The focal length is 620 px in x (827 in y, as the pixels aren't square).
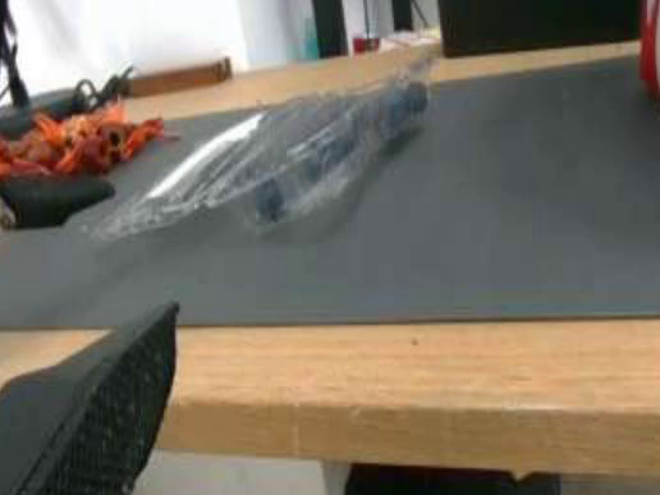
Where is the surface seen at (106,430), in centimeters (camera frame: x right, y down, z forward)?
(-3.4, 2.1, 9.6)

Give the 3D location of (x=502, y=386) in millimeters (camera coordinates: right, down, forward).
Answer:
(64, 39, 223)

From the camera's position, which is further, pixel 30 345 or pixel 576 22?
pixel 576 22

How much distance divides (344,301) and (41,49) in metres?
0.937

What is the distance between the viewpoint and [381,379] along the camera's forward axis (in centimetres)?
24.6

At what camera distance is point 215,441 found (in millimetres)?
266

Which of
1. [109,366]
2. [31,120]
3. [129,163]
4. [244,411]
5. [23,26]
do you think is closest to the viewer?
[109,366]

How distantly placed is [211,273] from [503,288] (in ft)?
0.563

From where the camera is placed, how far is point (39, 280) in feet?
1.361

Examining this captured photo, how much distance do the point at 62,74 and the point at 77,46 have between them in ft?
0.168

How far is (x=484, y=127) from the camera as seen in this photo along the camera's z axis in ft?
1.595

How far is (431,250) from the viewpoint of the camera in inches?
12.88

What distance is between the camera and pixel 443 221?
0.355 metres

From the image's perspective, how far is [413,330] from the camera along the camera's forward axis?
0.882 feet

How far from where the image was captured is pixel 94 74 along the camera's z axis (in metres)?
1.052

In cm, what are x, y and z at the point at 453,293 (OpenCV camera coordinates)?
(5.8, 1.7, 28.6)

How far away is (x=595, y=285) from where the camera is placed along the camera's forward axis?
264 millimetres

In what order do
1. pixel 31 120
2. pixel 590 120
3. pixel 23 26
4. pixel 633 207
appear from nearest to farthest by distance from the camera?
pixel 633 207 → pixel 590 120 → pixel 31 120 → pixel 23 26

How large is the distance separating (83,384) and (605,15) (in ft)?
2.190

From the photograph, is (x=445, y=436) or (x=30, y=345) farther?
(x=30, y=345)

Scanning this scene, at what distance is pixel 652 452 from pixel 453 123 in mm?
337

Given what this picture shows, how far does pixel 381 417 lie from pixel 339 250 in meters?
0.130

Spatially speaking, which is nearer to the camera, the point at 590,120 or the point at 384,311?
the point at 384,311
